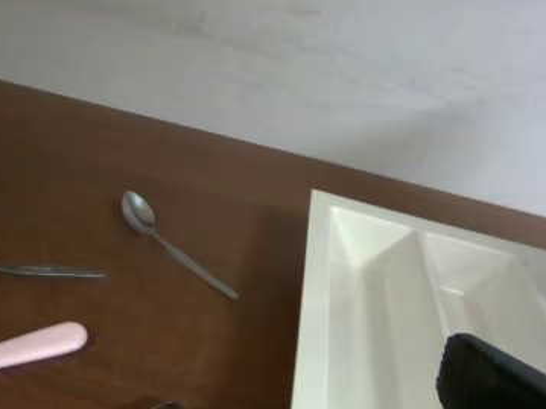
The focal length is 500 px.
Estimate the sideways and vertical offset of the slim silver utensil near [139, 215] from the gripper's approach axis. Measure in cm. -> 6.2 centimetres left and 13.8 centimetres down
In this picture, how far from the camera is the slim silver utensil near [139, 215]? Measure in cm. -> 43.1 centimetres
